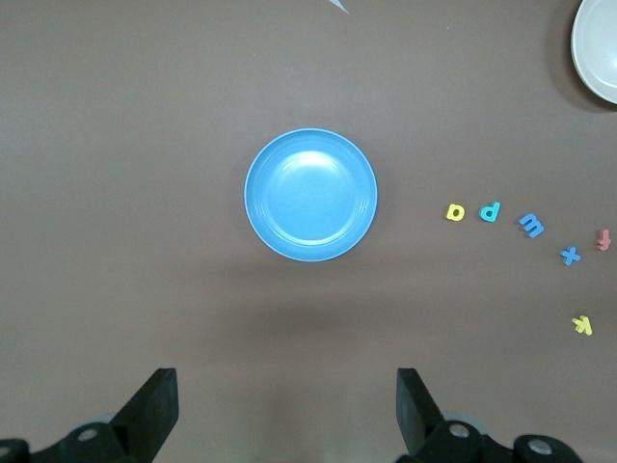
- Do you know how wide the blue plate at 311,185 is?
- 19.6 centimetres
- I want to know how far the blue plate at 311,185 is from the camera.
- 56.8 centimetres
